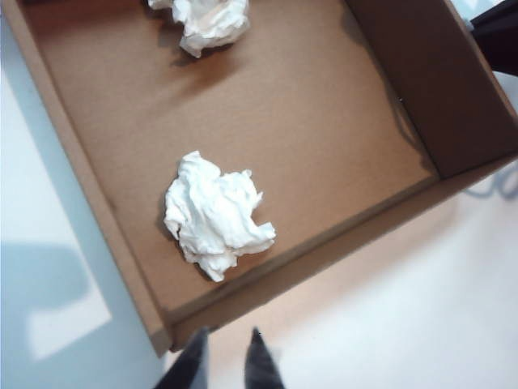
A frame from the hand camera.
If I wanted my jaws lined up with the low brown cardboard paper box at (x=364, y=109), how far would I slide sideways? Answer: Right 7.2 cm.
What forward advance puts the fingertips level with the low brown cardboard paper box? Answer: 17.3 cm.
